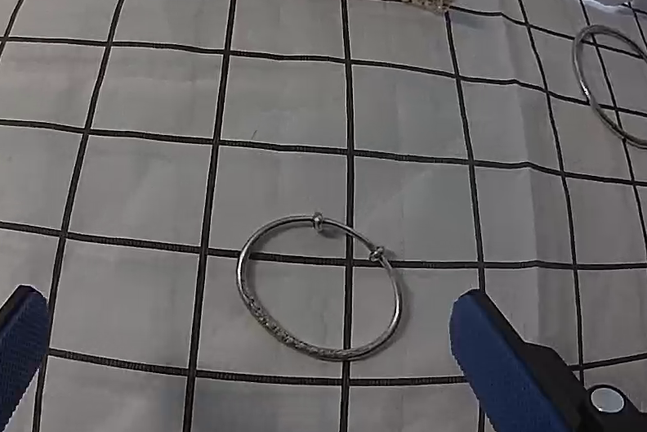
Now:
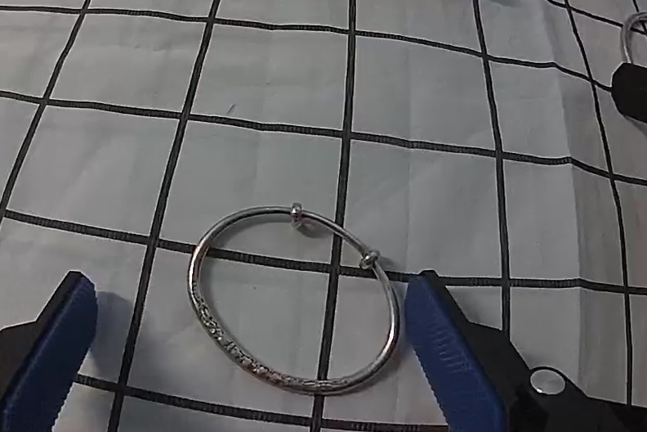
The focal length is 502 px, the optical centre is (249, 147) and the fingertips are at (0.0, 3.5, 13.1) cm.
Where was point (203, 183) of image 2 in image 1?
[237, 198]
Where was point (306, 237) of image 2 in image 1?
[325, 238]
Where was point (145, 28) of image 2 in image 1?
[169, 60]
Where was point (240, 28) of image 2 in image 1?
[253, 59]
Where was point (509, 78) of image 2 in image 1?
[478, 94]
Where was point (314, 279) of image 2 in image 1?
[333, 270]
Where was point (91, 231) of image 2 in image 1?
[150, 245]
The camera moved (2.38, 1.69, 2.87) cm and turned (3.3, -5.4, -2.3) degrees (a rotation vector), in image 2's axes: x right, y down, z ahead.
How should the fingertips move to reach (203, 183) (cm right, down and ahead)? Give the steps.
Match in image 1: (237, 198)
Lens distortion: small
Corrected for the turn = (237, 198) rotated by (-3.3, 5.4, 2.3) degrees = (282, 228)
Shift in x = 282 - 203 = 79 px
Pixels from centre = 282 - 249 = 33 px
Depth = (focal length * move right - pixels from centre * move ahead) / shift = (502 * 2.38 - 33 * 2.87) / 79 = (1194.76 - 94.71) / 79 = 1100.05 / 79 = 13.9 cm
Right of the camera = (x - centre x) * depth / focal length = (203 - 249) * 13.9 / 502 = -1.3 cm
Down from the camera = (y - centre y) * depth / focal length = (183 - 147) * 13.9 / 502 = 1.0 cm
From the fingertips = (right, down, depth) - fingertips = (-1.3, 1.0, 13.9) - (0.0, 3.5, 13.1) = (-1.3, -2.5, 0.8) cm
Between the fingers? no
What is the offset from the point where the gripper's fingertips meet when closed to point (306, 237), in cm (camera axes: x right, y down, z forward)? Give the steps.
Match in image 1: (325, 238)
Lens distortion: small
Corrected for the turn = (325, 238) rotated by (-3.3, 5.4, 2.3) degrees = (371, 274)
Shift in x = 371 - 306 = 65 px
Pixels from centre = 371 - 249 = 122 px
Depth = (focal length * move right - pixels from centre * move ahead) / shift = (502 * 2.38 - 122 * 2.87) / 65 = (1194.76 - 350.14) / 65 = 844.62 / 65 = 13.0 cm
Right of the camera = (x - centre x) * depth / focal length = (306 - 249) * 13.0 / 502 = 1.5 cm
Down from the camera = (y - centre y) * depth / focal length = (237 - 147) * 13.0 / 502 = 2.3 cm
From the fingertips = (right, down, depth) - fingertips = (1.5, 2.3, 13.0) - (0.0, 3.5, 13.1) = (1.5, -1.2, -0.1) cm
Between the fingers? maybe
